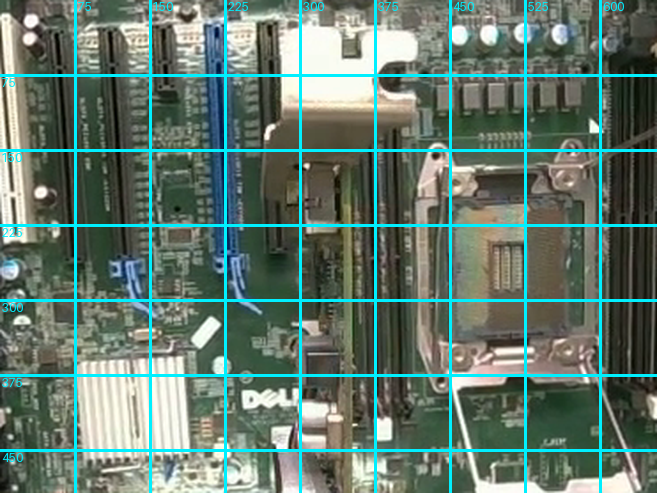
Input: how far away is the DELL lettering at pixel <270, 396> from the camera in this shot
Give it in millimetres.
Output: approx. 288 mm
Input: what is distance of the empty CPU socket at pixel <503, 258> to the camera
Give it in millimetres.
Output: approx. 298 mm
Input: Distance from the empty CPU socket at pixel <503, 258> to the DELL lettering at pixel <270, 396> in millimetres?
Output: approx. 113 mm
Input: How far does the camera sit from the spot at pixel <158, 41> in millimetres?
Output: approx. 274 mm
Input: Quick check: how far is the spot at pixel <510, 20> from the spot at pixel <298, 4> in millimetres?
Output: approx. 87 mm
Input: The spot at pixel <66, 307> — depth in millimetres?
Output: approx. 277 mm
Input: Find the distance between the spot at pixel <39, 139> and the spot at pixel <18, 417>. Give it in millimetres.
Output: approx. 115 mm
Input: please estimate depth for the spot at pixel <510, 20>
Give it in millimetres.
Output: approx. 299 mm
